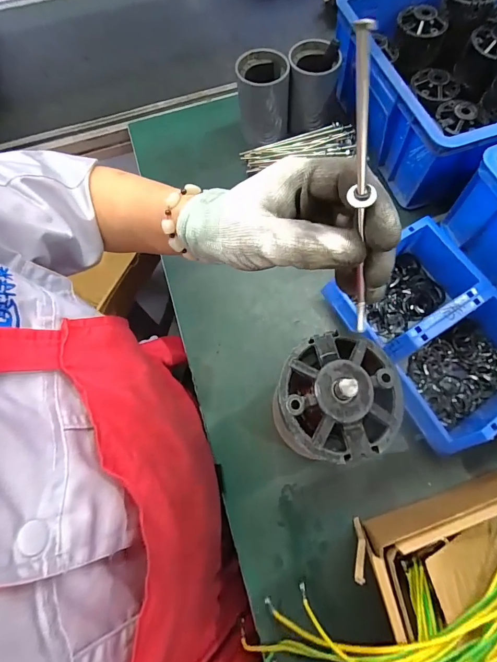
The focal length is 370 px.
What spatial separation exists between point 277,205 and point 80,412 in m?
0.174

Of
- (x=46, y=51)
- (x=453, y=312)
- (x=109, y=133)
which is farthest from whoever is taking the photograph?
(x=46, y=51)

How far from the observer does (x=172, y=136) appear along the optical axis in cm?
59.1

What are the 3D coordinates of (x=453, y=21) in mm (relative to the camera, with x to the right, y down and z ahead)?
(300, -450, 420)

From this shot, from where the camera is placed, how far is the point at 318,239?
0.586 feet

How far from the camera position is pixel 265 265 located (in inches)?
8.03

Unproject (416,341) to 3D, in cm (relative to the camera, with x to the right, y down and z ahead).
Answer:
(17.8, 0.2, 39.1)

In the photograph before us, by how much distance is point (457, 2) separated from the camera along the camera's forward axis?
1.342 feet

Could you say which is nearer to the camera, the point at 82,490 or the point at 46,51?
the point at 82,490

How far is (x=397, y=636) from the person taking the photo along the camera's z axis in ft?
1.091

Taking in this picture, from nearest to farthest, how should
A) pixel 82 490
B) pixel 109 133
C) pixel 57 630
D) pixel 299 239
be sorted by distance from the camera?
pixel 299 239 < pixel 57 630 < pixel 82 490 < pixel 109 133

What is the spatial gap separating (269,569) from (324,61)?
0.618 metres

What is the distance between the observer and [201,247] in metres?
0.241

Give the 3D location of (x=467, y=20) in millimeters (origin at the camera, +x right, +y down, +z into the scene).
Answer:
(321, -452, 417)

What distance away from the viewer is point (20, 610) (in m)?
0.202

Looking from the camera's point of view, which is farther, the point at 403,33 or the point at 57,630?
the point at 403,33

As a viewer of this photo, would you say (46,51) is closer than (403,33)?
No

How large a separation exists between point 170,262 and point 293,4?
2.279ft

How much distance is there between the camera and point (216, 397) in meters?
0.462

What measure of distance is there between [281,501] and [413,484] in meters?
0.140

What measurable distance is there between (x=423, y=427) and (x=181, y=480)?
0.252 meters

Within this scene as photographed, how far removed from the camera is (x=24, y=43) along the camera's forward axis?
0.684 meters

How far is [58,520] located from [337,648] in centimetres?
25.6
